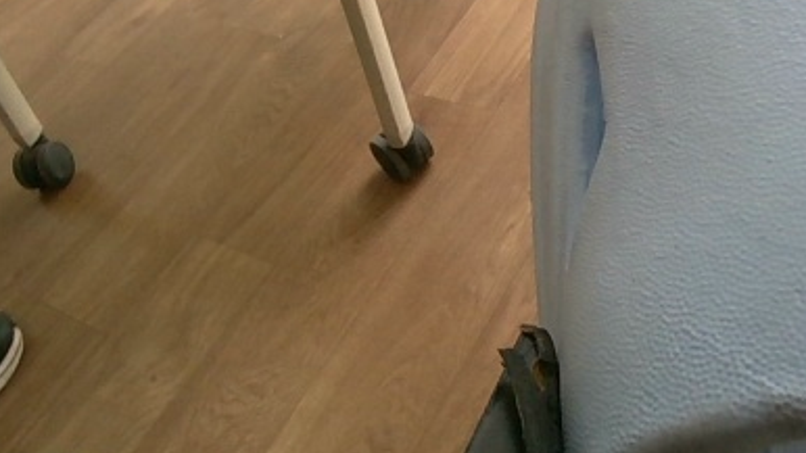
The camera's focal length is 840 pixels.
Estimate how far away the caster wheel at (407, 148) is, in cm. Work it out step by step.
Actual size ≈ 4.7 cm
Endpoints: (383, 166), (425, 136)
Size in pixels = √((425 − 383)² + (166 − 136)²) = 52 px
Depth = focal length × actual size / size in pixels = 840 × 4.7 / 52 = 75.9 cm
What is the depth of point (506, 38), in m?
0.869
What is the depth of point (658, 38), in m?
0.079
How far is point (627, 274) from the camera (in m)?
0.071
